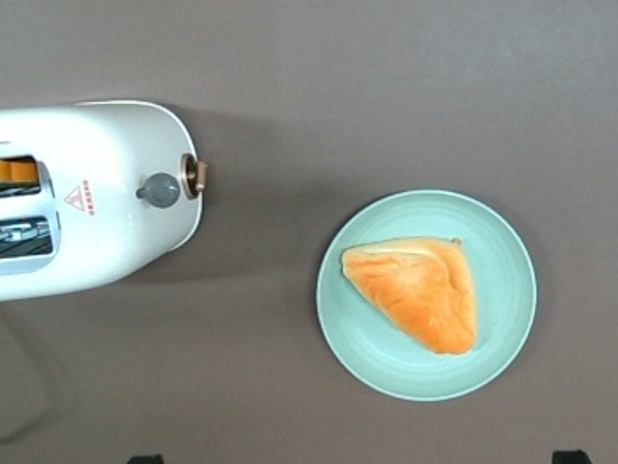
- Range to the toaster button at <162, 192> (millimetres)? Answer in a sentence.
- The photo places the toaster button at <162, 192> at a depth of 469 mm.
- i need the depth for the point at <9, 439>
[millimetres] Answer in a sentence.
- The z-distance from the camera to the point at <9, 439> is 690 mm.
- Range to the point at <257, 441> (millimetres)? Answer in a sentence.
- The camera is separated from the point at <257, 441> by 659 mm.
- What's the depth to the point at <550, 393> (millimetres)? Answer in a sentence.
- In this image, the depth of the point at <550, 393> is roughly 612 mm.
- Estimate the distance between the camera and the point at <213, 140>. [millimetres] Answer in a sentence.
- The depth of the point at <213, 140> is 609 mm.
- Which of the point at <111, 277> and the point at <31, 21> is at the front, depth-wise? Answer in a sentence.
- Comparing the point at <111, 277> and the point at <31, 21>, the smaller distance from the camera belongs to the point at <111, 277>.
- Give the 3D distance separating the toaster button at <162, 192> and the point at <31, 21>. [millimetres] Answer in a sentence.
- The segment joining the toaster button at <162, 192> and the point at <31, 21> has a length of 255 mm.
